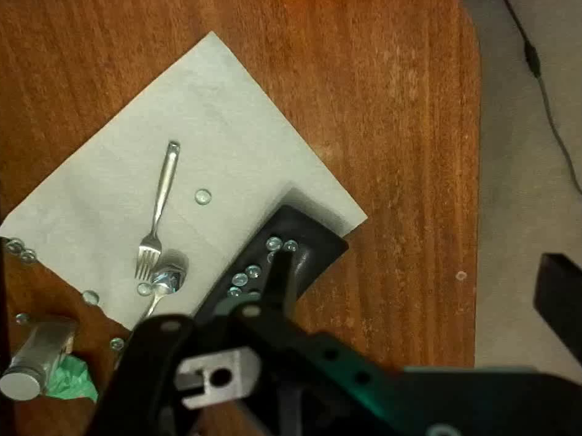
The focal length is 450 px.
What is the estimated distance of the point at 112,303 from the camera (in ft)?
2.02

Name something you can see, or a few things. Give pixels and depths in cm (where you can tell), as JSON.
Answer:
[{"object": "fork", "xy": [164, 189], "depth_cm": 54.7}, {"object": "spoon", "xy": [167, 279], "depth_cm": 58.4}, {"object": "pale napkin", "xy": [227, 133], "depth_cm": 52.1}, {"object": "clear glass pebble", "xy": [202, 196]}]

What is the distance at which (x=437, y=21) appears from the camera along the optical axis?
1.533 ft

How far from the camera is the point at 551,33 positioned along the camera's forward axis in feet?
4.05

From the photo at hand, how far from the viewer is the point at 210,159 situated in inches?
21.01

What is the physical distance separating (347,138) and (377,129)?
37 millimetres

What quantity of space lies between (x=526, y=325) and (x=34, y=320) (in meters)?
1.66

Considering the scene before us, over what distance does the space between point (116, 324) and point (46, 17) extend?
382 mm

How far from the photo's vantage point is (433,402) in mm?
76

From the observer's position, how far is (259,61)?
0.49 metres

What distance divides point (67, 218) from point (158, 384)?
52.8cm

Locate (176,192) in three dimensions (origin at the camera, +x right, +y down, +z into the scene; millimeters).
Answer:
(-135, -30, 551)

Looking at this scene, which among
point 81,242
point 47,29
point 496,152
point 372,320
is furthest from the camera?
point 496,152

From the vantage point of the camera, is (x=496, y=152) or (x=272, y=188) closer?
(x=272, y=188)

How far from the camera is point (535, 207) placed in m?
1.46

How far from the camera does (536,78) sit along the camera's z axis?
4.209 ft

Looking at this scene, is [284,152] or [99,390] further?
[99,390]

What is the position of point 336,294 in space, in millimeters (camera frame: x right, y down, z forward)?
(63, 105, 615)
